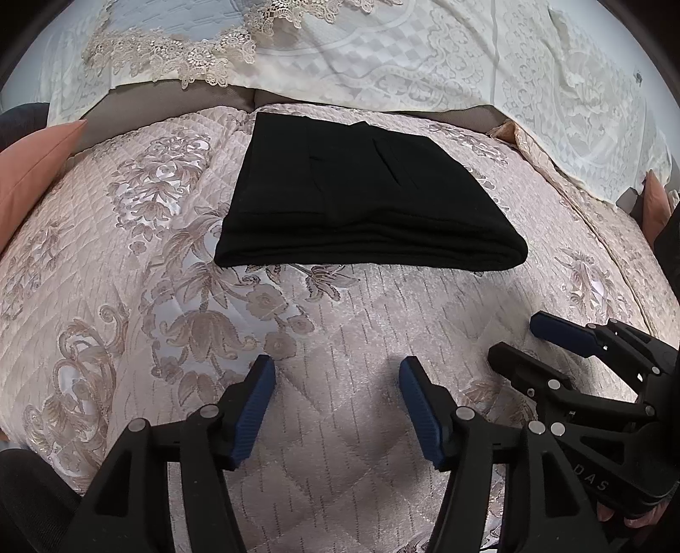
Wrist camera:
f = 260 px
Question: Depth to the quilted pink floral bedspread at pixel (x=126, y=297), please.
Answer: 0.158 m.

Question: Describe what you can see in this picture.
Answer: A folded dark garment or cloth lies on a quilted, floral-patterned cover, with lacy fabric draped behind it and gripper jaws in the foreground.

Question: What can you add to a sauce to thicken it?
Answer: Cornstarch mixed with cold water

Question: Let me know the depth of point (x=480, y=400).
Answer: 0.115 m.

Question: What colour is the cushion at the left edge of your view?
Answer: The cushion is a salmon-orange colour.

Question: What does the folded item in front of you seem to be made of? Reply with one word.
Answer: Fabric

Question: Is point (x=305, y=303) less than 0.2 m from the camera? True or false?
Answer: True.

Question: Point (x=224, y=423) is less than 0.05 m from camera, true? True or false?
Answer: False.

